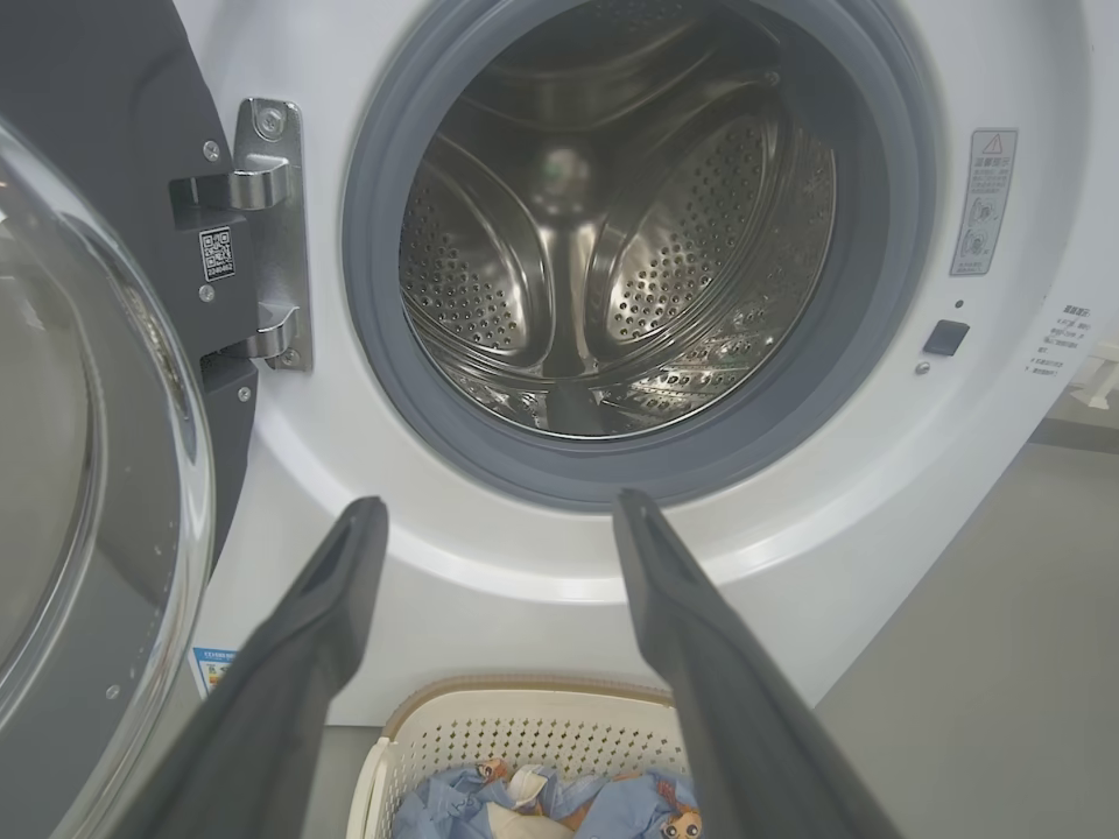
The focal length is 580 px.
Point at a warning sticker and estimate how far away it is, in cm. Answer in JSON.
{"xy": [990, 167], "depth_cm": 29.2}
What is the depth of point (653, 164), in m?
0.586
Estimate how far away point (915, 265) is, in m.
0.322
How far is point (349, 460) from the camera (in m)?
0.366
